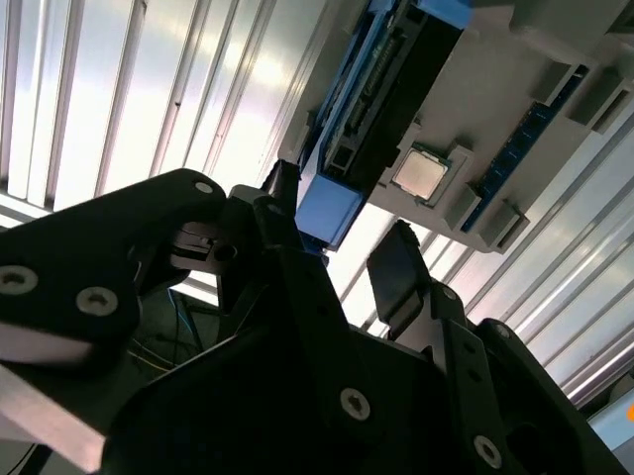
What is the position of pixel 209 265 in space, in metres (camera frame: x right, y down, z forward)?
(-0.028, 0.008, 0.105)

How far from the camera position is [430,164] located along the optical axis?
0.983ft

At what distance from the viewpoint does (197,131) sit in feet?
1.023

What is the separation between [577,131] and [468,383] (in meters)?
0.290

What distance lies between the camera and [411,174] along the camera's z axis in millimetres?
306

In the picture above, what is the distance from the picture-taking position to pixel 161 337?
5.006 feet

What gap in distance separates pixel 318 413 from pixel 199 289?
0.347 meters

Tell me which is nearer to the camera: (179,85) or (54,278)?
(54,278)

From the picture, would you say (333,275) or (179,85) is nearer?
(179,85)

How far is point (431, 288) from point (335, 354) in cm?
5.7

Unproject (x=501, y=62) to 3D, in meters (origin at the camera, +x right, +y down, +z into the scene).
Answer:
(0.130, -0.121, 0.272)

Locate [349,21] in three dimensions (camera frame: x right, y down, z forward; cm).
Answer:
(2.3, -14.4, 26.1)

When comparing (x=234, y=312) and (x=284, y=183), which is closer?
(x=234, y=312)

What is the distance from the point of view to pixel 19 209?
34.9 cm

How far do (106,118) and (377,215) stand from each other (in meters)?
0.234

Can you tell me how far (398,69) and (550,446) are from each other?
0.397 ft

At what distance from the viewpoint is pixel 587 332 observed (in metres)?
0.399

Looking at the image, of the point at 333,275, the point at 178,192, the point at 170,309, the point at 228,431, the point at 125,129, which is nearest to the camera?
the point at 228,431

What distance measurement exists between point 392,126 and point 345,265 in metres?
0.231

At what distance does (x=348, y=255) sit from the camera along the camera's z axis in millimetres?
365

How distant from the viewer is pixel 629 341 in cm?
40.4

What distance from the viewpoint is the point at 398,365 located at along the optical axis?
87mm

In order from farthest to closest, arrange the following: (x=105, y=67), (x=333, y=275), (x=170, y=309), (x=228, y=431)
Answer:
(x=170, y=309), (x=333, y=275), (x=105, y=67), (x=228, y=431)
